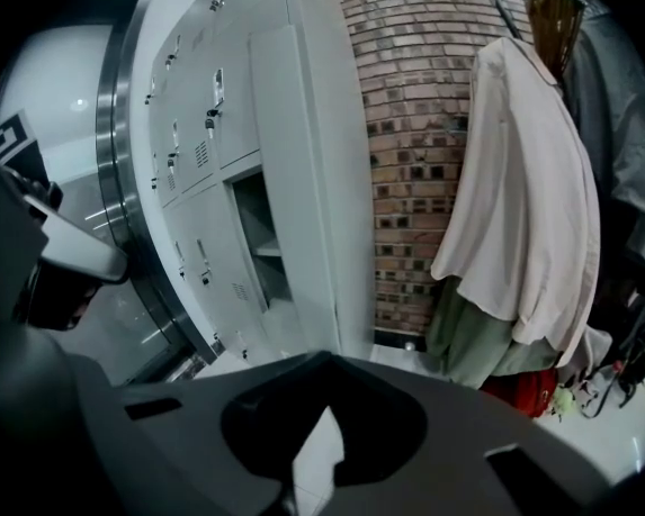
Give the pixel coordinates of the brick wall.
[414, 126]

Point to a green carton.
I don't see any green carton in this image.

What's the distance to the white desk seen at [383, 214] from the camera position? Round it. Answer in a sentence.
The camera can't see the white desk from here.

